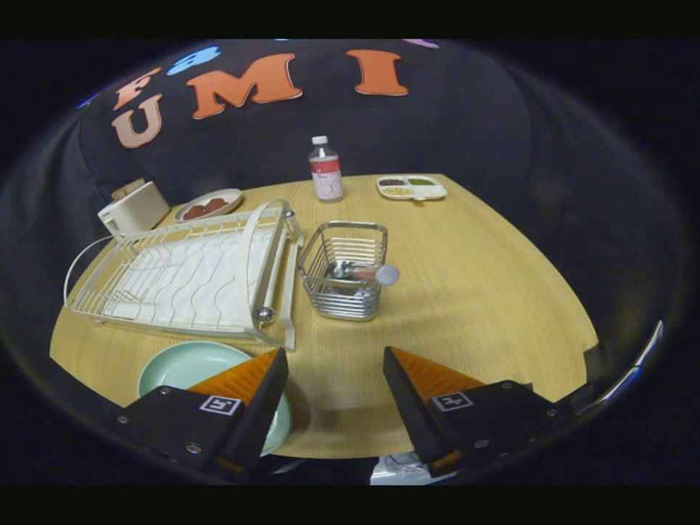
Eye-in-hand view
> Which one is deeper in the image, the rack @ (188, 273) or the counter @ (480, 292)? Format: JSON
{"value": "rack"}
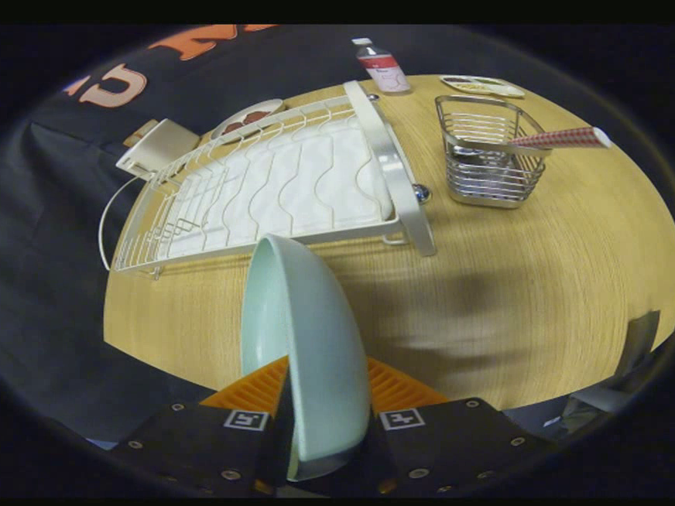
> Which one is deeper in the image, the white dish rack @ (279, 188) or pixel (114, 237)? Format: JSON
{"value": "pixel (114, 237)"}
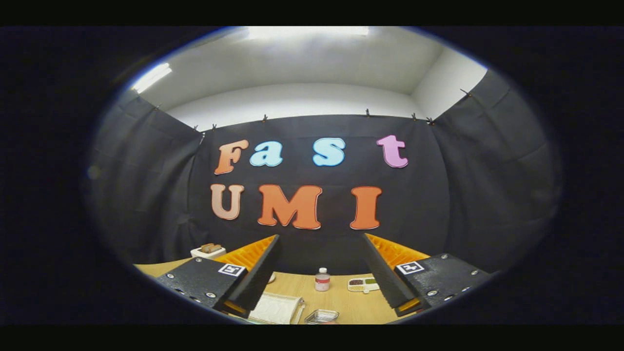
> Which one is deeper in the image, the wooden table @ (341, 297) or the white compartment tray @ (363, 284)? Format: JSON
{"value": "white compartment tray"}
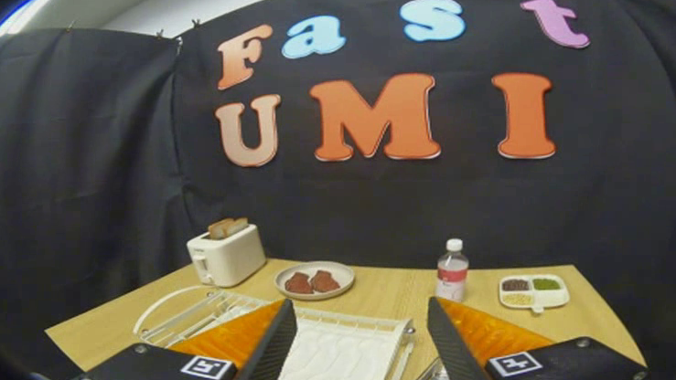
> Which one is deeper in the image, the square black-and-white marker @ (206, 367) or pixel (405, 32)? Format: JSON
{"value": "pixel (405, 32)"}
